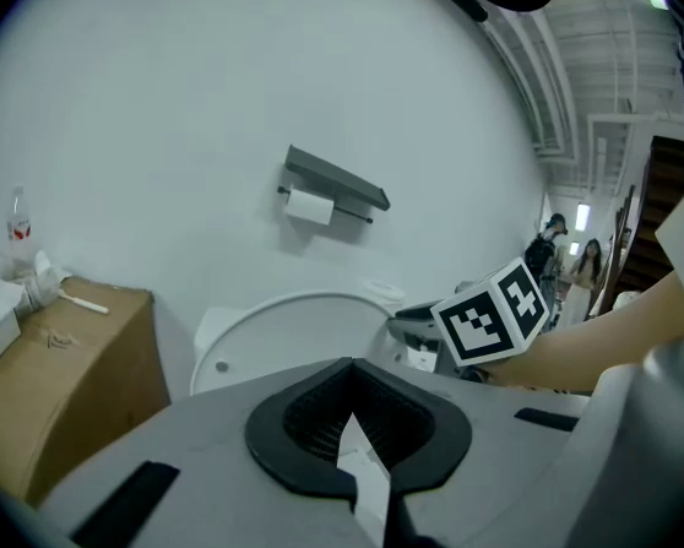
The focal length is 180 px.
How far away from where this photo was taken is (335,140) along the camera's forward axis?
16.79 inches

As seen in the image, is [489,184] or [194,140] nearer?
[194,140]

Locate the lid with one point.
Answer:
(283, 342)

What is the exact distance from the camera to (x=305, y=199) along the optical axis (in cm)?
39.3

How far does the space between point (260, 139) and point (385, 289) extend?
441 millimetres

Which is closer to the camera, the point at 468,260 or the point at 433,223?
the point at 433,223

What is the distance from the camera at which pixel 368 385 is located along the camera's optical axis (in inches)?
3.58

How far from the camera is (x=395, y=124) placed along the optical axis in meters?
0.476

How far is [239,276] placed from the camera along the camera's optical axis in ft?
1.449

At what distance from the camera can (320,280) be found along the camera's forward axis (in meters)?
0.543

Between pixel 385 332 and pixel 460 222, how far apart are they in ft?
2.418

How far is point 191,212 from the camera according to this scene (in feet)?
1.142

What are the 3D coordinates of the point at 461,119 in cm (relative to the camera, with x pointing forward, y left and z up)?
(58.1, -52.8, 68.7)

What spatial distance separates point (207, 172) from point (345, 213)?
1.203 ft

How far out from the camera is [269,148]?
0.374 meters

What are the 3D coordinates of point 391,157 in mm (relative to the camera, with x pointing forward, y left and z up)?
(507, -153, 364)

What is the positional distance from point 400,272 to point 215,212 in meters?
0.609

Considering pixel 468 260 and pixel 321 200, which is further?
pixel 468 260
